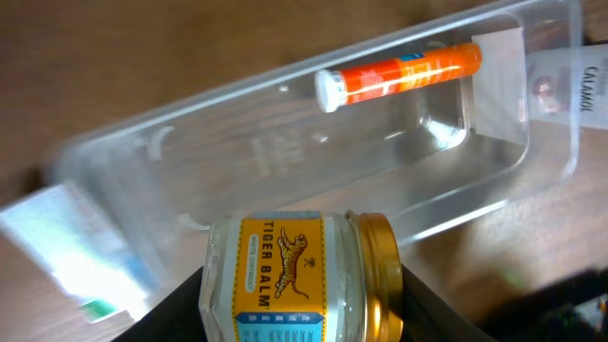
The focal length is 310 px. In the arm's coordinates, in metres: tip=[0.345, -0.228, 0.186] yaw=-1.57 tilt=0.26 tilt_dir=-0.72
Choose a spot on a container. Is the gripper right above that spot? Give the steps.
Container: pixel (302, 276)
Where the gripper would land: (267, 153)
Error right in the picture: about -0.004 m
Error up in the picture: about 0.016 m, after correcting for the viewing angle (in raw pixels, the point is below the landing spot)
Picture right, in the arm's axes = (cos(yaw), sin(yaw)) = (cos(-1.57), sin(-1.57)) = (0.001, -1.000)
Picture up, in the arm's axes = (-sin(yaw), cos(yaw)) = (1.000, 0.001)
Move = error right * picture right + error up * picture up = -0.004 * (0.001, -1.000) + 0.016 * (1.000, 0.001) = (0.016, 0.004) m
Goal = tip + move = (0.345, -0.228) + (0.016, 0.004) = (0.361, -0.224) m
Distance to move = sqrt(0.016^2 + 0.004^2) = 0.016 m
Lined up (within 0.02 m)? 0.016 < 0.02, so yes
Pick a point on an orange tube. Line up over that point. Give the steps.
Orange tube: pixel (351, 85)
Where the gripper would land: (267, 153)
Error right in the picture: about 0.065 m
Error up in the picture: about 0.061 m
Picture right, in the arm's axes = (cos(yaw), sin(yaw)) = (cos(-1.57), sin(-1.57)) = (0.001, -1.000)
Picture up, in the arm's axes = (-sin(yaw), cos(yaw)) = (1.000, 0.001)
Move = error right * picture right + error up * picture up = 0.065 * (0.001, -1.000) + 0.061 * (1.000, 0.001) = (0.061, -0.065) m
Goal = tip + move = (0.345, -0.228) + (0.061, -0.065) = (0.406, -0.293) m
Distance to move = sqrt(0.061^2 + (-0.065)^2) = 0.089 m
Lined up already (within 0.02 m)? 0.089 >= 0.02, so no
